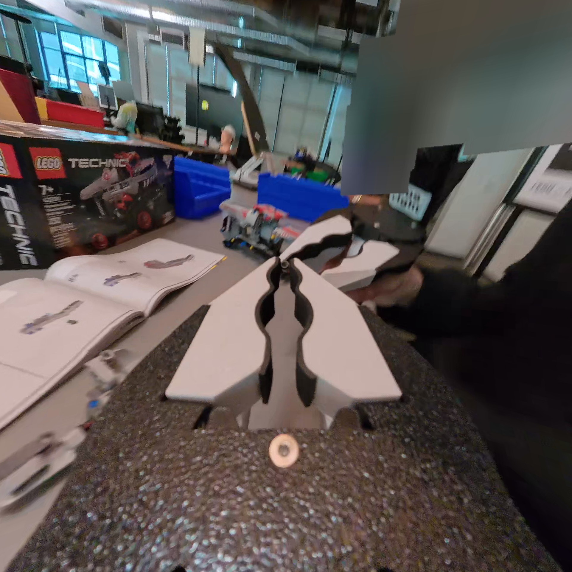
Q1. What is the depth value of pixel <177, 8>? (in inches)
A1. About 168.2 in from the camera.

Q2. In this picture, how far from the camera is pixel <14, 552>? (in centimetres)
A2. Approximately 10.8 cm.

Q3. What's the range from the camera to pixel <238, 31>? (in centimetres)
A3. I'd say 443.8 cm.

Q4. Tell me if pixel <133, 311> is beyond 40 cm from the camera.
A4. no

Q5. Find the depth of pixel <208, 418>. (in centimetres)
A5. That's 6.1 cm.

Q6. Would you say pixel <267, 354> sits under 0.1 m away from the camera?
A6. yes

